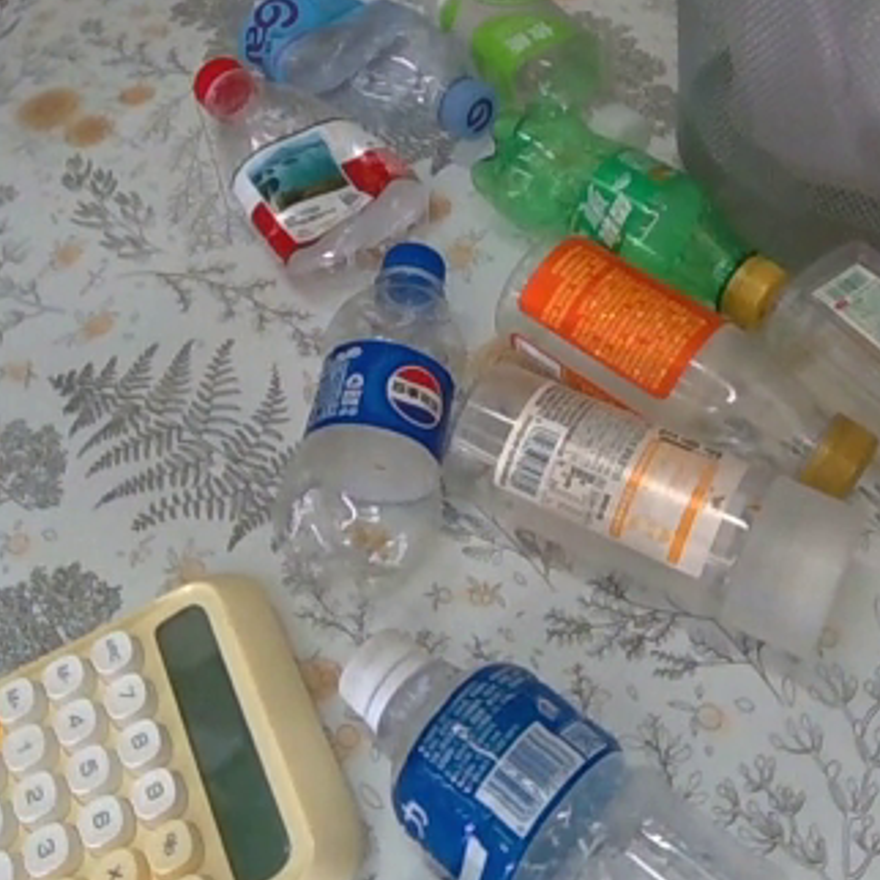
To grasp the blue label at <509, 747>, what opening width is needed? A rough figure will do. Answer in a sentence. The true width of the blue label at <509, 747> is 0.04 m.
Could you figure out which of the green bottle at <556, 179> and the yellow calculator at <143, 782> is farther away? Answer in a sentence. Of the green bottle at <556, 179> and the yellow calculator at <143, 782>, the more distant from the viewpoint is the green bottle.
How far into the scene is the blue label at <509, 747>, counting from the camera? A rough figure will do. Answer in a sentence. The blue label at <509, 747> sits 0.32 m from the camera.
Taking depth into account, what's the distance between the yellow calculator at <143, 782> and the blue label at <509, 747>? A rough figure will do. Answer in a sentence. distance from the yellow calculator at <143, 782> to the blue label at <509, 747> is roughly 0.13 m
